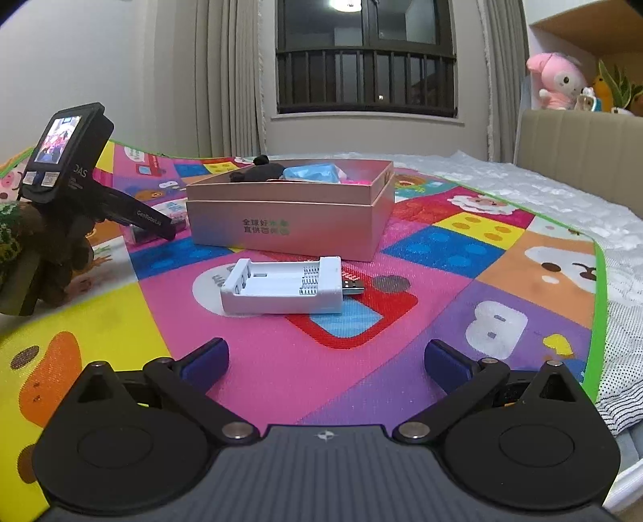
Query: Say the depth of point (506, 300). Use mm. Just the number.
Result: 178
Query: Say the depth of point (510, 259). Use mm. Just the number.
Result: 247
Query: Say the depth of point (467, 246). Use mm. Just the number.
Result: 275
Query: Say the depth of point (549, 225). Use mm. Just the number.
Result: 331
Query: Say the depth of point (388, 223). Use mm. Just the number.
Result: 343
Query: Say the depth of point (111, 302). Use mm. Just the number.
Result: 191
